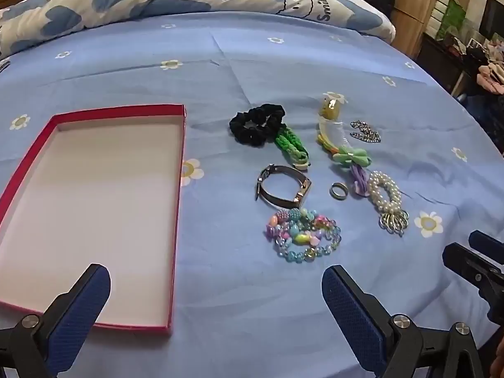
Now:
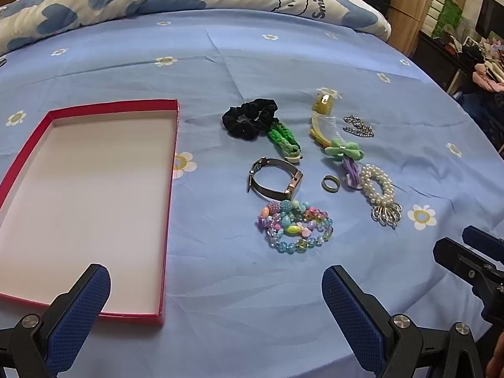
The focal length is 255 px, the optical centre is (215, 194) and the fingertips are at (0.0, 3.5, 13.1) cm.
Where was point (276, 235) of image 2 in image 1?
[285, 244]
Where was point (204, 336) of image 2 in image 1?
[211, 347]
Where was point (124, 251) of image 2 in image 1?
[130, 259]
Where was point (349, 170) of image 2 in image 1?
[357, 177]
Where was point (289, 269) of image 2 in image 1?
[297, 278]
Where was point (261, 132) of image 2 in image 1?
[269, 138]
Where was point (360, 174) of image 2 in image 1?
[368, 181]
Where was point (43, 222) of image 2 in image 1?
[48, 229]
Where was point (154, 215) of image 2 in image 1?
[161, 223]
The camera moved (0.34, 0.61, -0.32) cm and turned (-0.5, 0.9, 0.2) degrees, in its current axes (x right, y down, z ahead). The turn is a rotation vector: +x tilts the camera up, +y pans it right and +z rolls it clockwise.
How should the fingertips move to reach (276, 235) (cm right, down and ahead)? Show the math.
In image 1: (285, 244)
Lens distortion: small
With the camera's turn undone = (285, 244) rotated by (0.5, -0.9, -0.2) degrees = (281, 241)
Parallax in y = 241 − 235 = 6 px, too small to triangulate
Estimated depth ≈ 23.4 cm
Right of the camera ≈ 5.8 cm
Down from the camera ≈ 3.8 cm
Offset = (right, down, depth) − fingertips = (5.8, 3.8, 23.4) − (0.0, 3.5, 13.1) = (5.8, 0.3, 10.3) cm
Between the fingers? no
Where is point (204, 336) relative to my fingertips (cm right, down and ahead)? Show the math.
In image 1: (211, 347)
Lens distortion: too large to triangulate
Estimated depth ≈ 17.3 cm
Right of the camera ≈ -0.9 cm
Down from the camera ≈ 10.8 cm
Offset = (right, down, depth) − fingertips = (-0.9, 10.8, 17.3) − (0.0, 3.5, 13.1) = (-0.9, 7.3, 4.2) cm
Between the fingers? no
